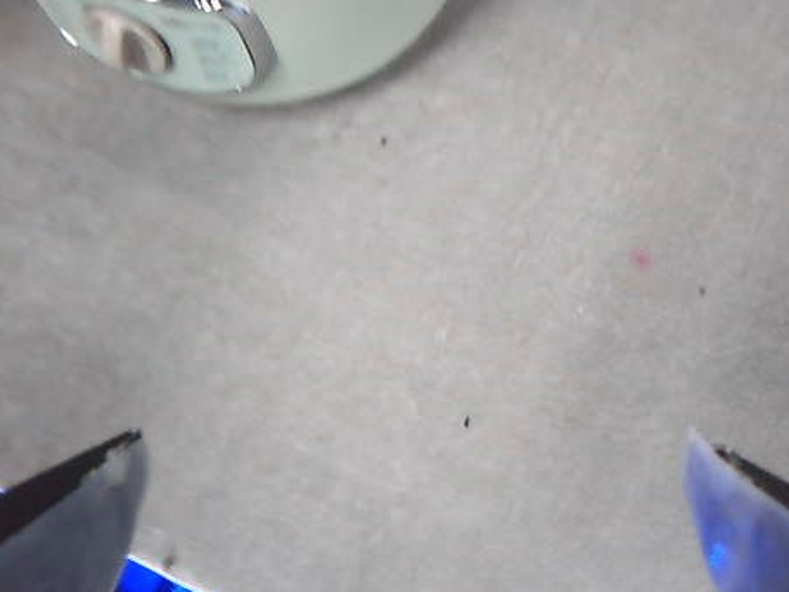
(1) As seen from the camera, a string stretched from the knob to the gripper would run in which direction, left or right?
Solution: right
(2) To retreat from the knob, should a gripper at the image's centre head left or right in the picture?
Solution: right
